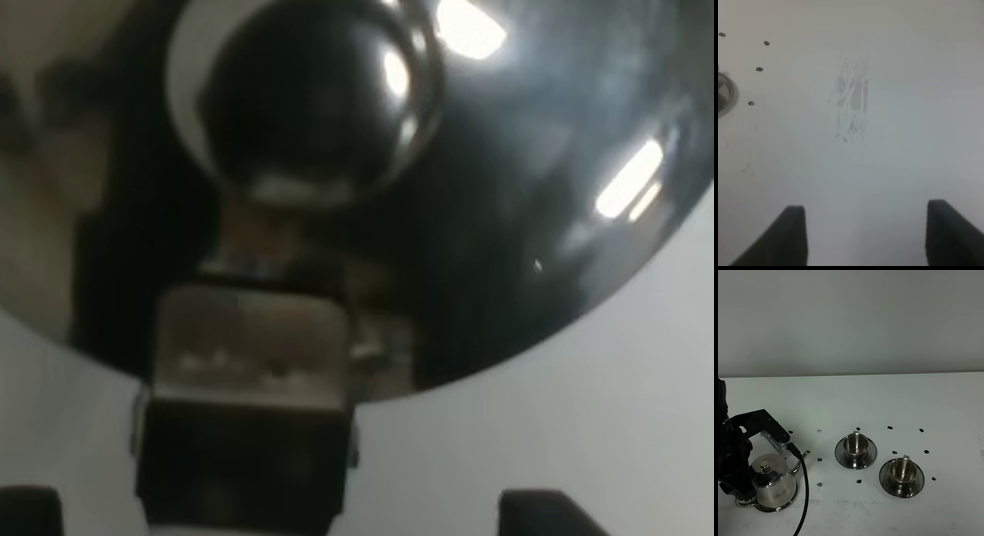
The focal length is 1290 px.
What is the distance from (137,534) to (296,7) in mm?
143

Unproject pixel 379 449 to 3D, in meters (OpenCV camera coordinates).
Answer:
(0.004, 0.030, 0.215)

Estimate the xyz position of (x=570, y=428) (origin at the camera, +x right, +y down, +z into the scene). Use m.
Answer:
(0.034, 0.026, 0.215)

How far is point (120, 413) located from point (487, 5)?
0.396 ft

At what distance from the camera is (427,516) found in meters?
0.220

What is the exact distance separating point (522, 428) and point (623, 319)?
2.4cm

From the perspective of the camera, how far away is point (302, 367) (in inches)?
4.38

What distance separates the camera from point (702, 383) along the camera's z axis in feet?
0.697

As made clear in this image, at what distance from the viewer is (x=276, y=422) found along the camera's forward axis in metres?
0.110

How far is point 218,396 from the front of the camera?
0.360ft

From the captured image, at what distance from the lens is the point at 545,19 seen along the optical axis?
0.110 meters

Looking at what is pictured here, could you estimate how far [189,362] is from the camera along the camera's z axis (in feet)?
0.361

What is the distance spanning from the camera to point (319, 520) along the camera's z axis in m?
0.113

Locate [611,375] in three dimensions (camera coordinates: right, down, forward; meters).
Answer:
(0.040, 0.017, 0.211)

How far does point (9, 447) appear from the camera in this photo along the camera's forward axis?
0.211m

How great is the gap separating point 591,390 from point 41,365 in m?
0.088
